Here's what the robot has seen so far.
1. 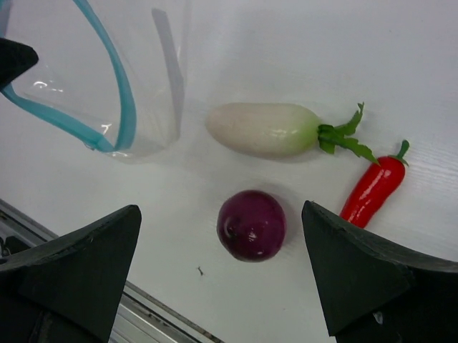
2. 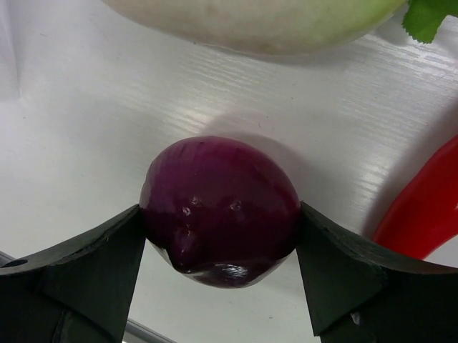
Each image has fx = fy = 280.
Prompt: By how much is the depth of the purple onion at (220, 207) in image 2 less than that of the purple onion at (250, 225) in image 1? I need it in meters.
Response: 0.169

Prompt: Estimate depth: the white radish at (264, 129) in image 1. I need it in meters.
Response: 0.281

